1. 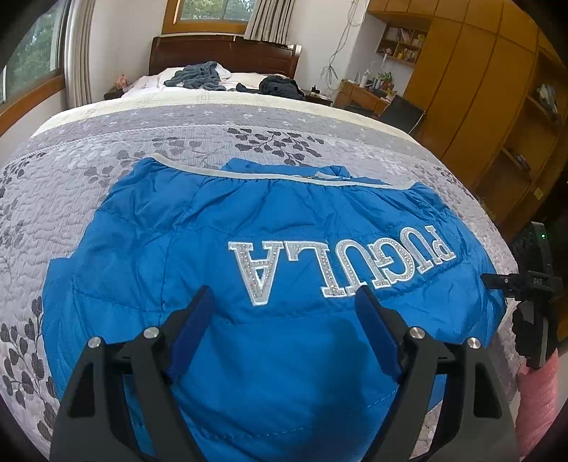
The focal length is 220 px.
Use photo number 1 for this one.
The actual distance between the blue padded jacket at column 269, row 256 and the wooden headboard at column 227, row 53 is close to 109 in.
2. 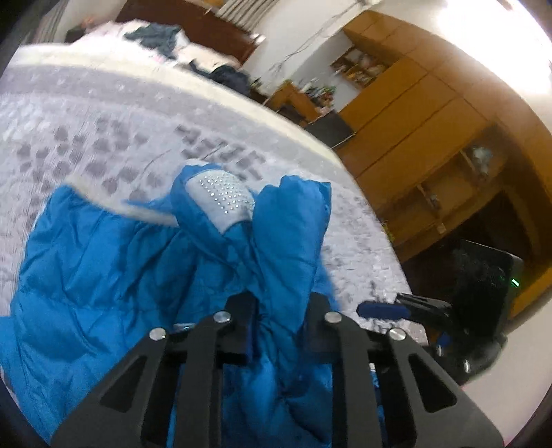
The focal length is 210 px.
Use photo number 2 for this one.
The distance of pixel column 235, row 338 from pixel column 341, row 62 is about 139 in.
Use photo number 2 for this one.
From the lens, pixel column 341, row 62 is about 94 in away.
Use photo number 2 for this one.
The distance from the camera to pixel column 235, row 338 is 3 in.
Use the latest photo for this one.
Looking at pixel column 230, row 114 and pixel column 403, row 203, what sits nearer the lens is pixel column 230, row 114.
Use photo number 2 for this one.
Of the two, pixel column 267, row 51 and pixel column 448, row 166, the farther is pixel column 267, row 51.
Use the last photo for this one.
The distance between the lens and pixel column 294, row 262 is 4 in.
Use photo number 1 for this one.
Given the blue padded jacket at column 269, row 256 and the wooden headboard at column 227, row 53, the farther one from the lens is the wooden headboard.
